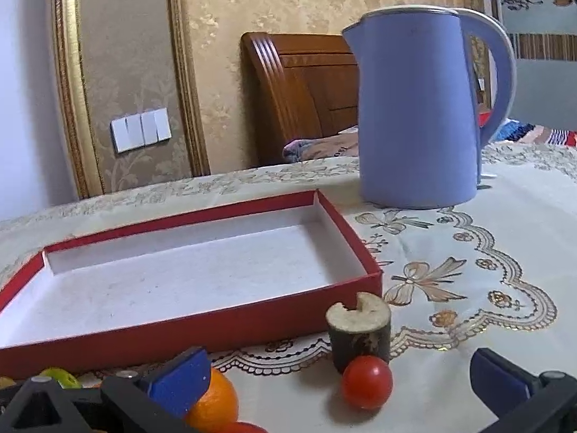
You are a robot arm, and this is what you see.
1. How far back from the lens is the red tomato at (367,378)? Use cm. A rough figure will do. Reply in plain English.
The red tomato at (367,378) is at a depth of 18cm.
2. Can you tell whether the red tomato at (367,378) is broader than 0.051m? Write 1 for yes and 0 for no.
0
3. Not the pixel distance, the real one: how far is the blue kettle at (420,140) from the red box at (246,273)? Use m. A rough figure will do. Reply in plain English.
As the crow flies, the blue kettle at (420,140) to the red box at (246,273) is 0.24m.
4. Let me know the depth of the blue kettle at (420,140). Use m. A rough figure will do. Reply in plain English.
The blue kettle at (420,140) sits 0.41m from the camera.
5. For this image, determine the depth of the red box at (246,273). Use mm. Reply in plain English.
Along the camera's viewing axis, the red box at (246,273) is 321mm out.
